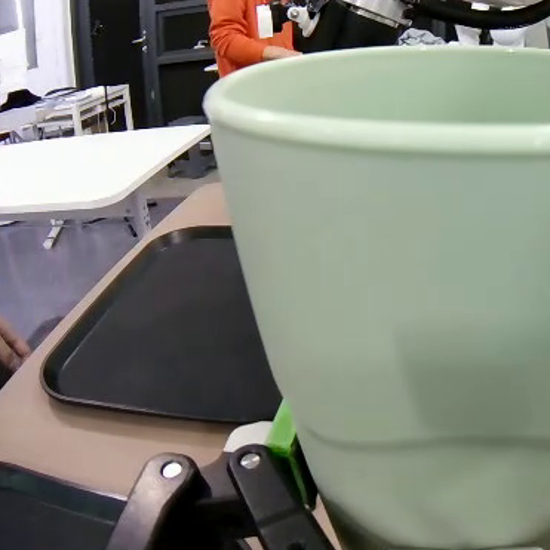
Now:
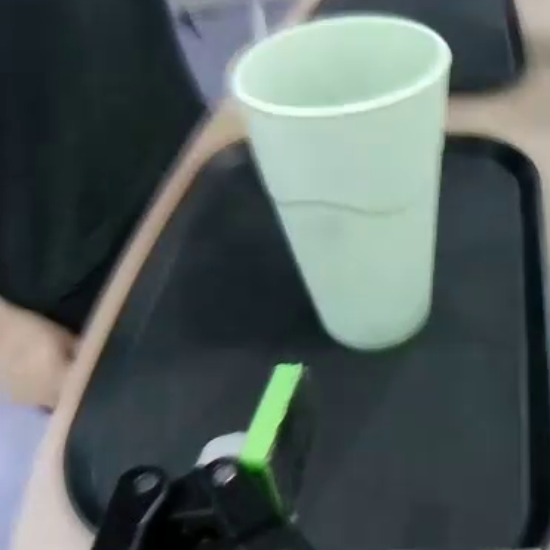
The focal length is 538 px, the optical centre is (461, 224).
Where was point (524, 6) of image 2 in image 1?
hidden
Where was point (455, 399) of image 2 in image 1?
out of view
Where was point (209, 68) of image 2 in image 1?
hidden
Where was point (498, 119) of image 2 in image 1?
hidden
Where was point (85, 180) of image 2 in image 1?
out of view
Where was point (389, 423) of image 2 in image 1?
out of view
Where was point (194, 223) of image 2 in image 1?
out of view
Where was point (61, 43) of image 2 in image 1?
out of view
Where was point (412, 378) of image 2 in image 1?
out of view
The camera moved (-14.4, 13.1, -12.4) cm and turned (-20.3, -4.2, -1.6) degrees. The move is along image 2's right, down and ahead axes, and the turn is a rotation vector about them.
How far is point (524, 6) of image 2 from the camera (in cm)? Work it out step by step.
Same point in image 1: hidden, so can't triangulate
Estimated depth ~ 68.7 cm
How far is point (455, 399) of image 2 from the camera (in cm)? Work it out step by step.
Same point in image 1: out of view, so can't triangulate
Estimated depth ~ 26.9 cm
